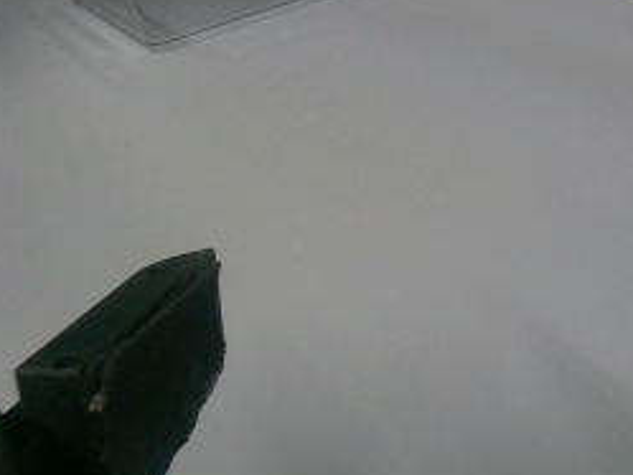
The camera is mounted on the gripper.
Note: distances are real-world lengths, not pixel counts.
Checking: how far is the spot at pixel 456,67 from the spot at pixel 494,44? 4.1 cm
What's the distance to the spot at pixel 428,19 from the camera position? 38.0 cm
depth from camera for the spot at pixel 456,67 32.3 cm
whats closer to the camera the spot at pixel 247,450 or the spot at pixel 105,135 the spot at pixel 247,450
closer to camera: the spot at pixel 547,468 or the spot at pixel 316,85? the spot at pixel 547,468
depth of the spot at pixel 494,44 34.1 cm
